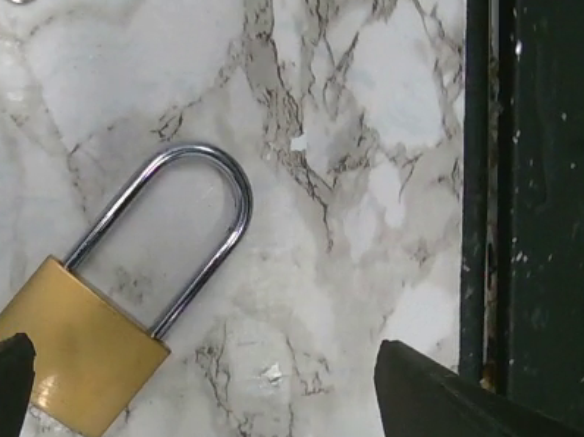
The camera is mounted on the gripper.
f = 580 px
### Would a gripper entering from the right border of the photo reach the brass padlock sooner than one entering from the left border?
[1] yes [2] no
2

### Pushing it away from the image centre, which direction does the brass padlock go: left or right?
[1] right [2] left
2

